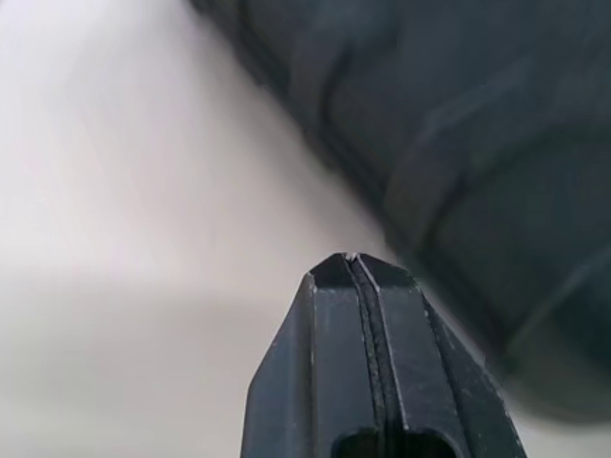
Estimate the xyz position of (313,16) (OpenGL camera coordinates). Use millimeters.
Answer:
(2, 61, -161)

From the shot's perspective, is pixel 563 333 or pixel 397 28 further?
pixel 397 28

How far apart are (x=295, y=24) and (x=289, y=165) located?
54 millimetres

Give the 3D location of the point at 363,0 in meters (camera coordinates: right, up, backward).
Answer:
(0.016, 0.065, -0.159)

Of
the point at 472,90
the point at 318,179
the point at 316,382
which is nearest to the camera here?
the point at 316,382

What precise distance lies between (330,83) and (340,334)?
10.4cm

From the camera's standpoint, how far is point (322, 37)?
0.158m

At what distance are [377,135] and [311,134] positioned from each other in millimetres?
35

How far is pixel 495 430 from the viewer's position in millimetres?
60

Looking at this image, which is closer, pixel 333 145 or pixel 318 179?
pixel 333 145

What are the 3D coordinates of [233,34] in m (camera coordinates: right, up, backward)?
(-0.026, 0.069, -0.199)

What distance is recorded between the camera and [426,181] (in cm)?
13.3

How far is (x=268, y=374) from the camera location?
2.56 inches

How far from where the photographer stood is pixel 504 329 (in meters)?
0.124

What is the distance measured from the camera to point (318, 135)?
172 millimetres

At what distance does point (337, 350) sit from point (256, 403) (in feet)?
0.037

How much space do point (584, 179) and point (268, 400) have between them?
96 millimetres

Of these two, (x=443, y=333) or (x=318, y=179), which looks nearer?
(x=443, y=333)

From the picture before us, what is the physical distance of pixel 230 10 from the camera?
18.9 cm

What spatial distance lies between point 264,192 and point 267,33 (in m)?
0.054

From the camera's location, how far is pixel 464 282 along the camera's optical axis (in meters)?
0.131

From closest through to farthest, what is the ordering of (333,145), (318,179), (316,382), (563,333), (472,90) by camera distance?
(316,382) → (563,333) → (472,90) → (333,145) → (318,179)

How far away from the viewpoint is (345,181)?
0.563 ft
